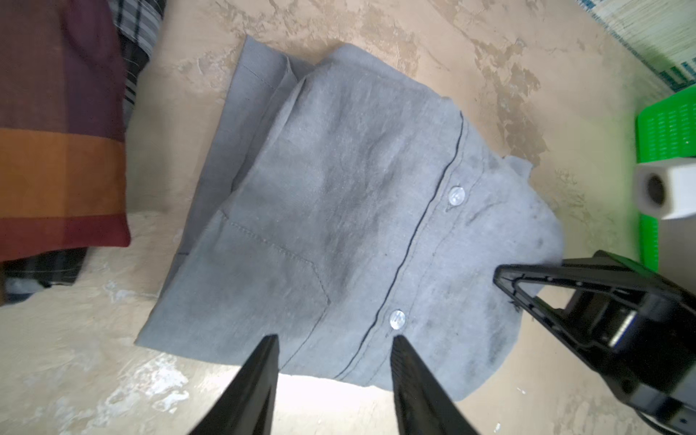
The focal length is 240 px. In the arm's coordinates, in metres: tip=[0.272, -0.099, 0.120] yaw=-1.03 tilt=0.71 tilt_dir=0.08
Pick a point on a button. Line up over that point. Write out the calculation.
Button: at (455, 197)
Where the gripper would land: (293, 310)
Error right in the image ≈ 0.104 m
Error up in the image ≈ 0.070 m
Image right, in the arm's axes = (cos(yaw), sin(yaw)) = (cos(-1.03), sin(-1.03)) = (0.515, -0.857)
Image up, in the arm's axes = (-sin(yaw), cos(yaw)) = (0.857, 0.515)
Move = error right × image right + error up × image up = 0.104 × (0.515, -0.857) + 0.070 × (0.857, 0.515) = (0.114, -0.053) m
Goal = tip + move = (0.272, -0.099) + (0.114, -0.053) = (0.386, -0.152) m
Distance to move = √(0.114² + (-0.053)²) = 0.126 m
Lined up already (within 0.02 m)? 0.126 ≥ 0.02, so no
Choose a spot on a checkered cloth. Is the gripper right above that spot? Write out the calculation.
Checkered cloth: at (52, 268)
Where the gripper would land: (293, 310)
Error right in the image ≈ -0.125 m
Error up in the image ≈ 0.029 m
Image right, in the arm's axes = (cos(yaw), sin(yaw)) = (cos(-1.03), sin(-1.03)) = (0.515, -0.857)
Image up, in the arm's axes = (-sin(yaw), cos(yaw)) = (0.857, 0.515)
Move = error right × image right + error up × image up = -0.125 × (0.515, -0.857) + 0.029 × (0.857, 0.515) = (-0.040, 0.122) m
Goal = tip + move = (0.272, -0.099) + (-0.040, 0.122) = (0.232, 0.023) m
Distance to move = √((-0.040)² + 0.122²) = 0.128 m
Lined up (within 0.02 m)? 0.128 ≥ 0.02, so no
